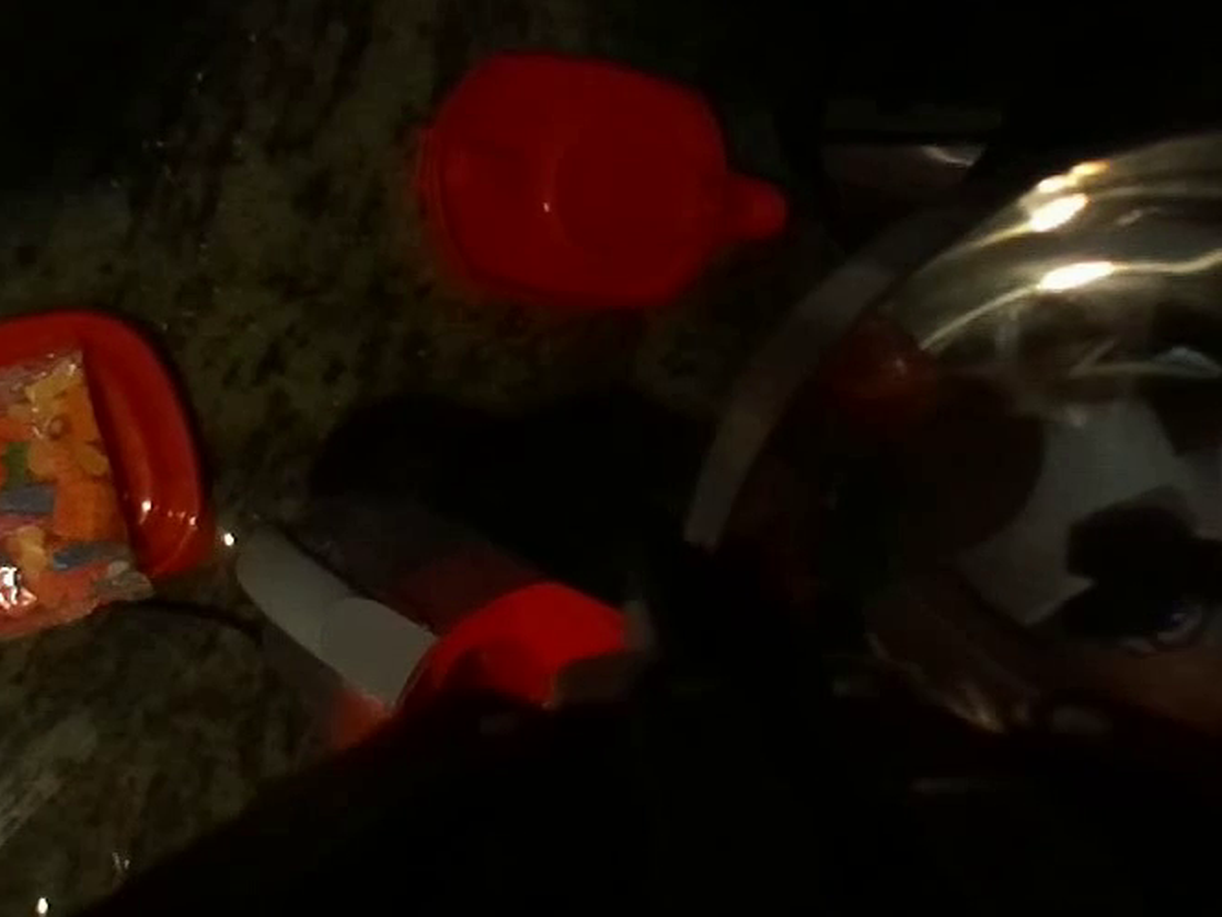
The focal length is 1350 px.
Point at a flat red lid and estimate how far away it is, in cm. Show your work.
Position in the image: (576, 185)
Opposite edges: (588, 311), (613, 64)
Apparent size = sqrt((613 - 588)^2 + (311 - 64)^2) = 248 px
Actual size: about 13.7 cm
Depth = focal length * actual size / apparent size = 1350 * 13.7 / 248 = 74.6 cm
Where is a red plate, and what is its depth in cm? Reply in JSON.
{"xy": [164, 461], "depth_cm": 70.9}
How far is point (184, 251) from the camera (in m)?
0.70
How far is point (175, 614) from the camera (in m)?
0.74
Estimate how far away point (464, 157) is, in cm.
74.1
